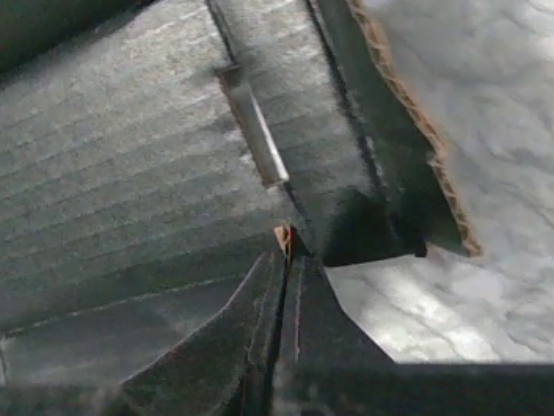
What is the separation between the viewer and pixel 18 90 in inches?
7.75

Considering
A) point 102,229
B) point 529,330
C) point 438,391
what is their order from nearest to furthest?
1. point 438,391
2. point 529,330
3. point 102,229

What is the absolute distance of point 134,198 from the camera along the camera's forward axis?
0.19 metres

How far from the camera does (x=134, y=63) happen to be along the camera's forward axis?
0.578 ft

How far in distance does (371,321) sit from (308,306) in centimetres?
6.9

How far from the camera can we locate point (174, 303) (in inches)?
7.82

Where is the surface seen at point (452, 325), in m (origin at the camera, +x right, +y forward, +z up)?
(0.043, 0.164, -0.029)

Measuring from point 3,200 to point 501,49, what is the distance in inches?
6.09

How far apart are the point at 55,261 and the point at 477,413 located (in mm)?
197

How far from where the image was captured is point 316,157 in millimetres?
161

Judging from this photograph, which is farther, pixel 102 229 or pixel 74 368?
pixel 74 368

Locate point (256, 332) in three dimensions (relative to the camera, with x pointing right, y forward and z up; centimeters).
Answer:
(-0.3, 9.8, -1.8)

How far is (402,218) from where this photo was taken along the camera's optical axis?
156 millimetres

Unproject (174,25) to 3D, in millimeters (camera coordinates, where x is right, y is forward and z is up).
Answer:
(-25, 167, 44)

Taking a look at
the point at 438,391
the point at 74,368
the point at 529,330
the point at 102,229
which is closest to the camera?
the point at 438,391

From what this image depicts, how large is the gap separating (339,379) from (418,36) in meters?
0.12

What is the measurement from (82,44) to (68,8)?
13 mm

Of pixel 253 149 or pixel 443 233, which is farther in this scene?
pixel 253 149

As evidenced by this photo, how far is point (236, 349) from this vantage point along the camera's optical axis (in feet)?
0.30

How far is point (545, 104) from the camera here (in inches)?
5.45

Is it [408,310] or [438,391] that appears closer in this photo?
[438,391]

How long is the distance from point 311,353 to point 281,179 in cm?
8.4

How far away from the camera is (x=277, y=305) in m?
0.11
